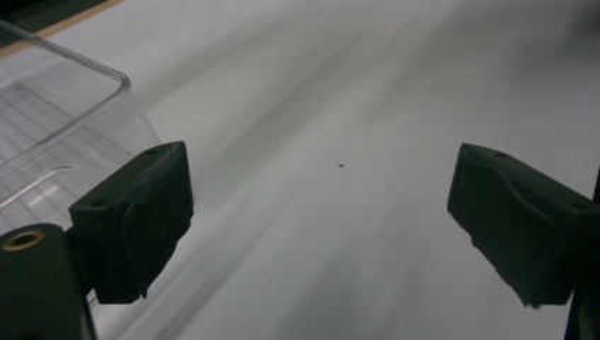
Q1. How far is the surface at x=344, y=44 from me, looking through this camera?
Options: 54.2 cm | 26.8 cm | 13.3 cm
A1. 26.8 cm

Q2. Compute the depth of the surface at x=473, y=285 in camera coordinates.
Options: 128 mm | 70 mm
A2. 128 mm

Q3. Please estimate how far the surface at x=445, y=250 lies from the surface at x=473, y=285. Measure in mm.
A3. 18 mm

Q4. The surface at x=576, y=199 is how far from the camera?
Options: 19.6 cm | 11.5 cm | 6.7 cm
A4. 6.7 cm

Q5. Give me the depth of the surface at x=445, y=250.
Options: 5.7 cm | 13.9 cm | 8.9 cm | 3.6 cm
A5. 13.9 cm

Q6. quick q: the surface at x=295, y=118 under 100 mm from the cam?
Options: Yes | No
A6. No

